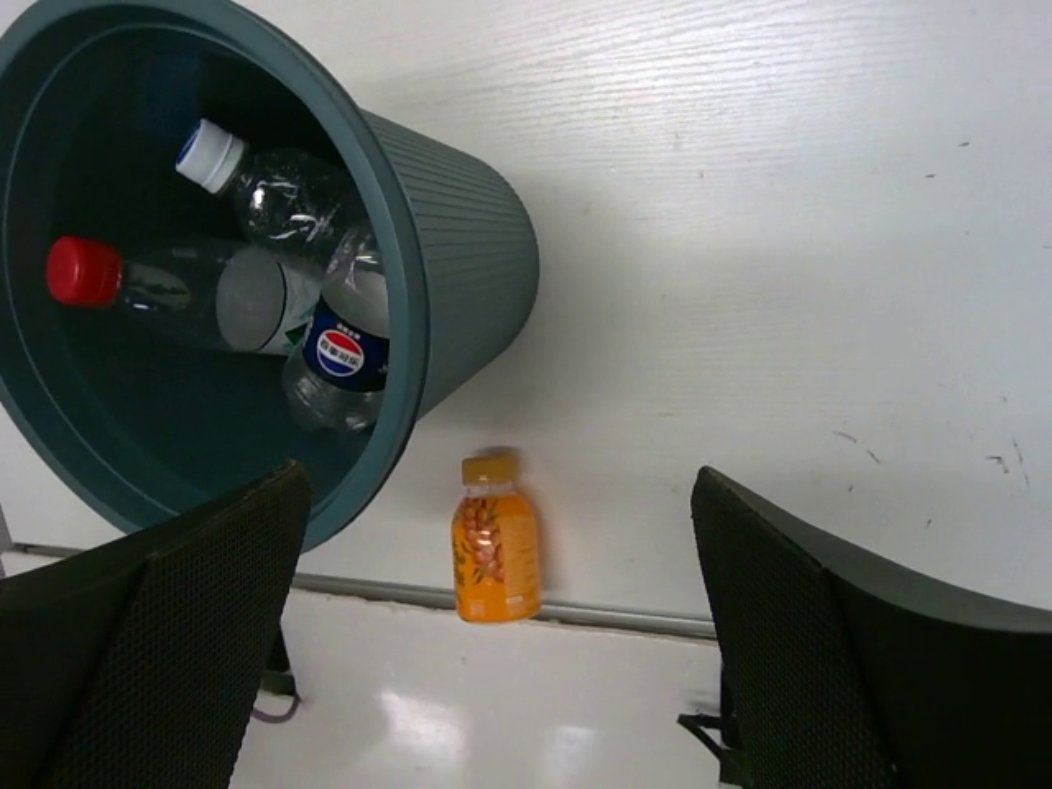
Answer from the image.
Identify which is larger in the physical world, the orange bottle at (495, 525) or the red cap at (83, 267).
Options: the red cap | the orange bottle
the orange bottle
If the robot picked up the red cap at (83, 267) and carried it over to the bin at (152, 426), would it move up or down in the image?
Options: down | up
down
The red cap at (83, 267) is the goal; which way does the orange bottle at (495, 525) move relative to the camera: farther or closer?
Options: closer | farther
closer
Toward the orange bottle at (495, 525): must the labelled bottle at (209, 295) shift left or right in the frame?
Options: right | left
right
Judging by the photo, is the orange bottle at (495, 525) more to the left or more to the right than the bin at (152, 426)?
Options: left | right
right
Someone wants to drag the red cap at (83, 267) to the orange bottle at (495, 525). Do they drag it right or left in the picture?
Options: right | left
right
